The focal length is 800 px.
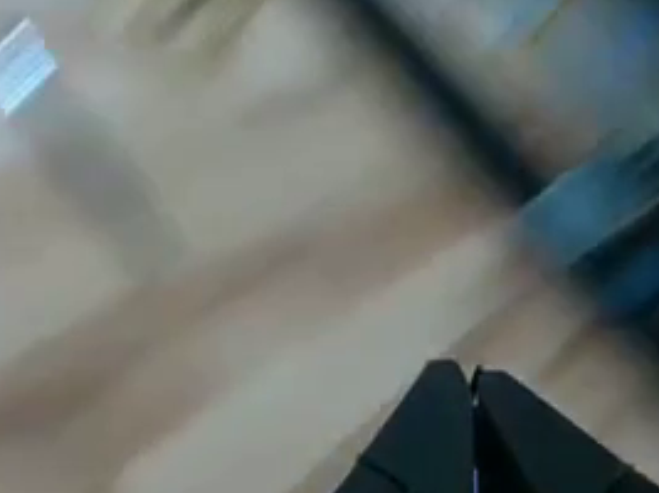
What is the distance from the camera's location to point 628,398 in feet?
1.54

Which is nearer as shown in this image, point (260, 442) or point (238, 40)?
point (260, 442)

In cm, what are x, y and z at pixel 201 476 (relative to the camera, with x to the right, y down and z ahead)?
(-4.7, 8.6, 30.1)

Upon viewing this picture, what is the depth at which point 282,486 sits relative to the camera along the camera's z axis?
31.5cm

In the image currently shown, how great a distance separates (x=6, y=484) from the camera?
0.27 m

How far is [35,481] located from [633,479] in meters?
0.24

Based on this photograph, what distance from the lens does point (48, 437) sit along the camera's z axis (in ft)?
0.93

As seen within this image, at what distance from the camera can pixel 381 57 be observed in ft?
1.81

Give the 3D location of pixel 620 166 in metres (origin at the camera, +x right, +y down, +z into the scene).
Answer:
(0.217, -0.060, 0.577)

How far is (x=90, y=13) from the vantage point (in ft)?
1.40

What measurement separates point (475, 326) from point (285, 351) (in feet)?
0.41

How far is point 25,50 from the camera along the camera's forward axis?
1.266 feet

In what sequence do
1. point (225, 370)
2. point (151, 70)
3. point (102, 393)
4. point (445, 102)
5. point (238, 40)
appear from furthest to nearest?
1. point (445, 102)
2. point (238, 40)
3. point (151, 70)
4. point (225, 370)
5. point (102, 393)

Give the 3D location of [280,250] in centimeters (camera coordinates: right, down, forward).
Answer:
(-2.3, 0.2, 39.2)

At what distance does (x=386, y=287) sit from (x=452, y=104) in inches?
7.33

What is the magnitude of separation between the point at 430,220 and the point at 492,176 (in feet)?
0.28

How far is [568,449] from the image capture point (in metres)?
0.08

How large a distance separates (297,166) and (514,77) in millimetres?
269

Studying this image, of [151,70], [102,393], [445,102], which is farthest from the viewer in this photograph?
[445,102]

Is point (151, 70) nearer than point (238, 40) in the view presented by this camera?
Yes

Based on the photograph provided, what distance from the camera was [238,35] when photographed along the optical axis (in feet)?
1.52

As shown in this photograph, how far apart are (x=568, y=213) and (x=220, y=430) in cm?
30.8

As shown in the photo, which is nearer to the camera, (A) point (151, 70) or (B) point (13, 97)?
(B) point (13, 97)
